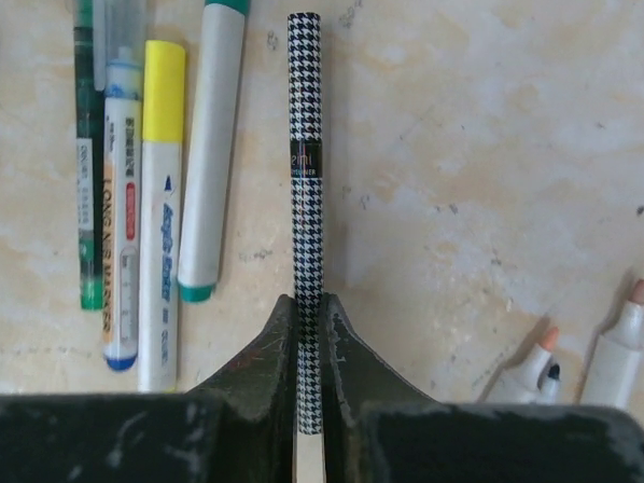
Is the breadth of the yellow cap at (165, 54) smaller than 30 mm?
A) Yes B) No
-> A
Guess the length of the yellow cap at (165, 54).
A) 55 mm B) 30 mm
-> B
